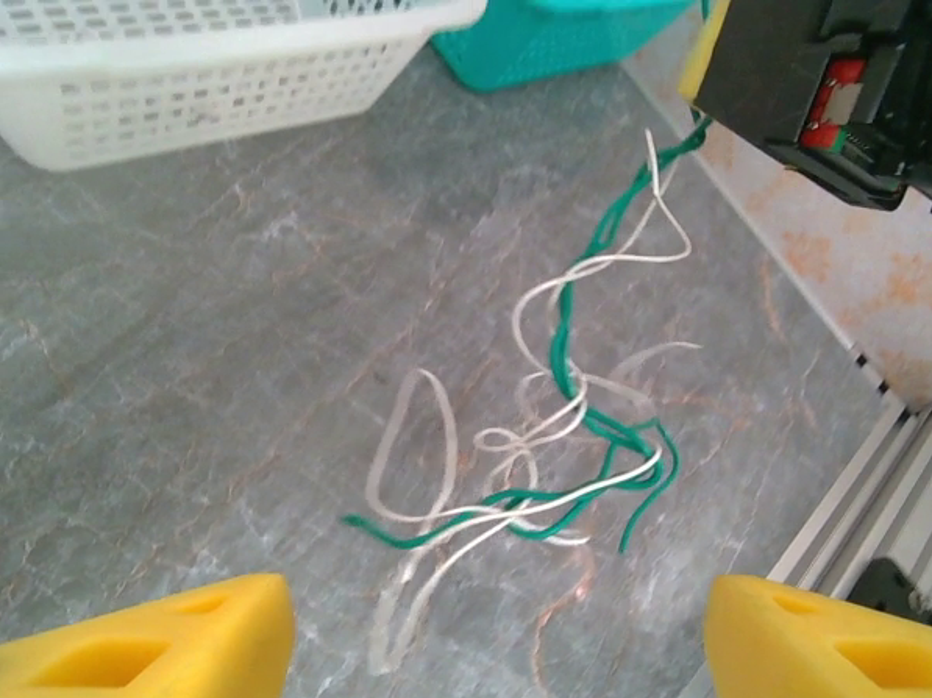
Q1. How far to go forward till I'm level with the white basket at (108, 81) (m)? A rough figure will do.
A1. 0.19 meters ahead.

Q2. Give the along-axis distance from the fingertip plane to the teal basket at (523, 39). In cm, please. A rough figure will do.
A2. 36 centimeters along the approach axis.

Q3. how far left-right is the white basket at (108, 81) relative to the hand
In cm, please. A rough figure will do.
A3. 15 centimeters to the left.

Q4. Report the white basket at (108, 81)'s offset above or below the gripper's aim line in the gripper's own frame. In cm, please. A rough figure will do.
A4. Move 7 centimeters up.

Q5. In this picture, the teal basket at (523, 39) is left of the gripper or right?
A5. Right, no doubt.

